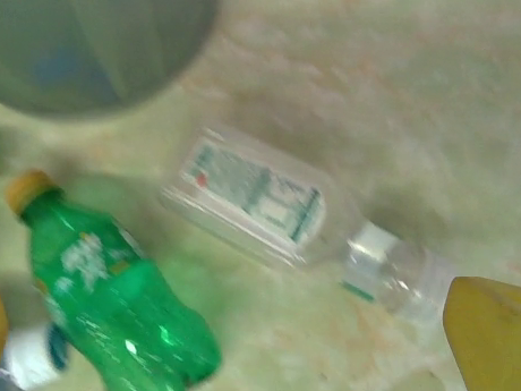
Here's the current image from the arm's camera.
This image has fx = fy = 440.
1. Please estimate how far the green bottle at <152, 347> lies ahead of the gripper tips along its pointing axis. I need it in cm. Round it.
To be level with the green bottle at <152, 347>, the gripper must still advance 8 cm.
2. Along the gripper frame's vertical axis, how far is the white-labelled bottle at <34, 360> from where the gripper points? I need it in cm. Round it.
The TCP, moving up or down in the tool frame to center on the white-labelled bottle at <34, 360>, needs to go 13 cm down.
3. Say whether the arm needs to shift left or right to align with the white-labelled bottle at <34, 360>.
The lateral correction needed for the white-labelled bottle at <34, 360> is to the left.
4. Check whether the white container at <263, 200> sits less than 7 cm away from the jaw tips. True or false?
false
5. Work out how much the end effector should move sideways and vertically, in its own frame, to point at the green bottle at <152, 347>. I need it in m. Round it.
To line the gripper up with the green bottle at <152, 347> in its own frame, it should move 0.03 m to the left and 0.11 m down.
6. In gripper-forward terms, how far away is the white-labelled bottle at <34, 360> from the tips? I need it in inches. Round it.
Moving straight along its axis, the tool tip reaches the level of the white-labelled bottle at <34, 360> after 3 in.
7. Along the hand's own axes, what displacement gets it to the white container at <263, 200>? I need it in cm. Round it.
The fingertips will meet the white container at <263, 200> after a gripper-frame move of 2 cm to the right, 6 cm down and 13 cm forward.
